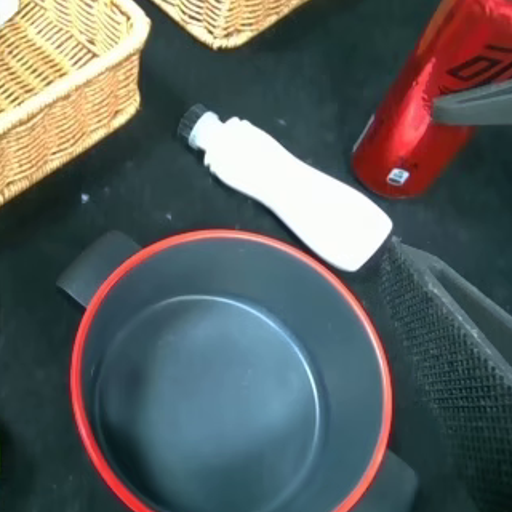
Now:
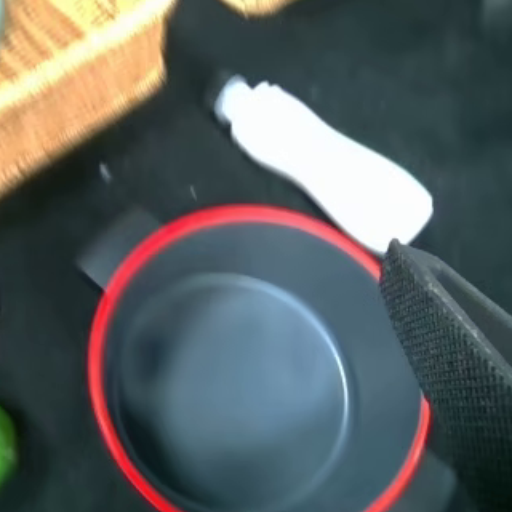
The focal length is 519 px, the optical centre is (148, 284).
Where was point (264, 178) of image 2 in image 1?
[236, 203]
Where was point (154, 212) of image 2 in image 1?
[132, 235]
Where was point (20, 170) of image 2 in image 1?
[4, 198]
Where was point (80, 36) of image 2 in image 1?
[63, 73]
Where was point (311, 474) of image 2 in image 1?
[286, 482]
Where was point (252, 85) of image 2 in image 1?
[223, 120]
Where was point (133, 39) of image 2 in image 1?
[113, 74]
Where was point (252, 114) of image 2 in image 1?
[224, 145]
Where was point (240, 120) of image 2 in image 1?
[213, 151]
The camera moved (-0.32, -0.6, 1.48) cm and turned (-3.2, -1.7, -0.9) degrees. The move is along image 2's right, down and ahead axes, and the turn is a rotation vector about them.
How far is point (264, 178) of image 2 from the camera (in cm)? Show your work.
In image 1: (236, 203)
Lens distortion: small
Corrected for the turn = (236, 203) rotated by (3.2, 1.7, 0.9) degrees = (254, 174)
Disparity in x = 254 − 264 = -10 px
Pixels from centre = 254 − 148 = 106 px
Depth = (focal length × move right − pixels from centre × move ahead) ÷ disparity = (519 × (-0.32) − 106 × 1.48) ÷ (-10) = (-166.08 − 156.88) ÷ (-10) = -322.96 ÷ (-10) = 32.3 cm
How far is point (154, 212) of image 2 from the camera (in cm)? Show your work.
In image 1: (132, 235)
Lens distortion: small
Corrected for the turn = (132, 235) rotated by (3.2, 1.7, 0.9) degrees = (148, 205)
Disparity in y = 205 − 212 = -7 px, too small to triangulate
Depth by eye ≈ 31.9 cm
